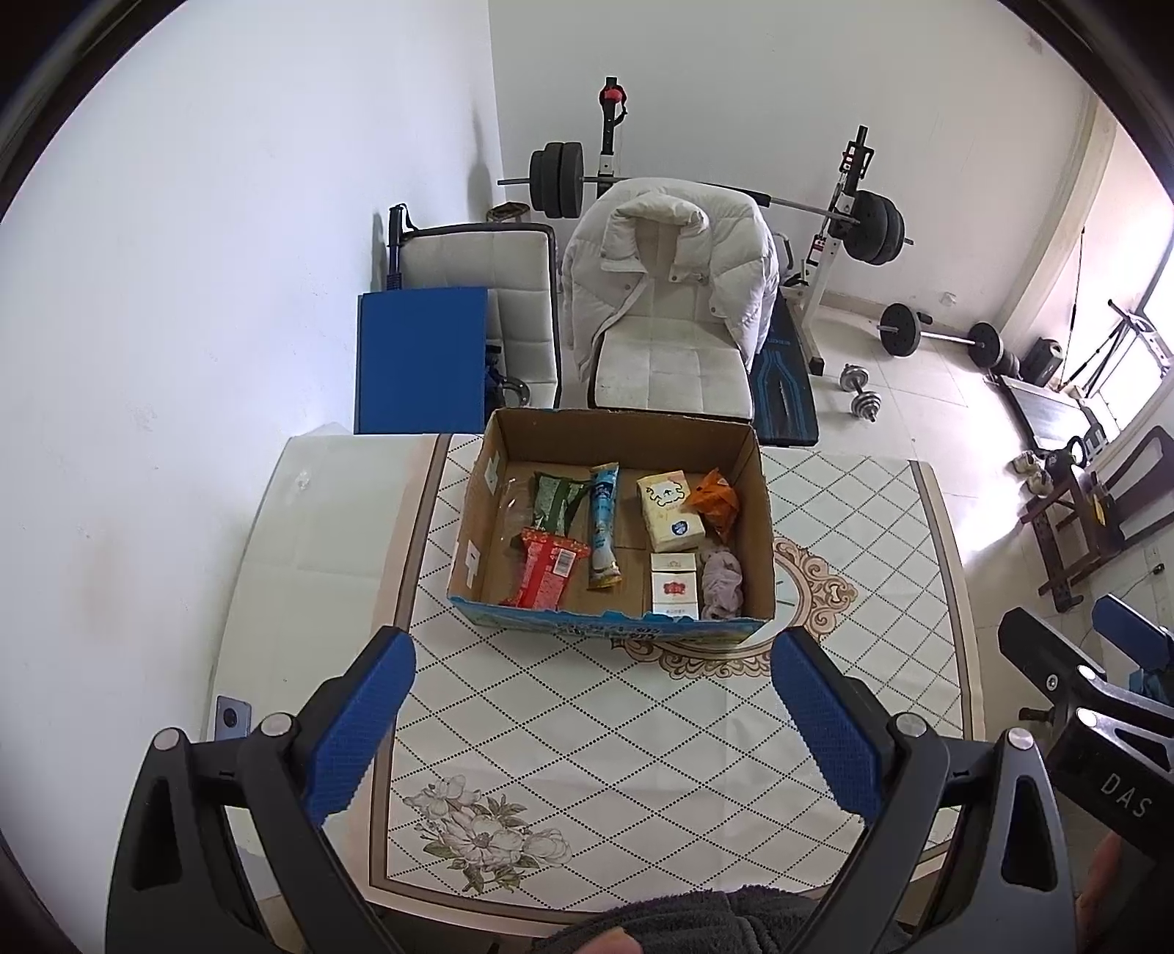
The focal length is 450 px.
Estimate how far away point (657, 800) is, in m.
0.425
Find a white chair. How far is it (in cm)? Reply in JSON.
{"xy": [665, 368], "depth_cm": 120.1}
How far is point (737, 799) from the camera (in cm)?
42.0
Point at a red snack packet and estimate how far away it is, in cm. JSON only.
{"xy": [545, 574], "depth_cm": 51.6}
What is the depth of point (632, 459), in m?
0.628
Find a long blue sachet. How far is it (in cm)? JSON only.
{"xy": [604, 525], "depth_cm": 57.4}
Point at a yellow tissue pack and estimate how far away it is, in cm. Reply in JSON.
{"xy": [666, 511], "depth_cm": 55.4}
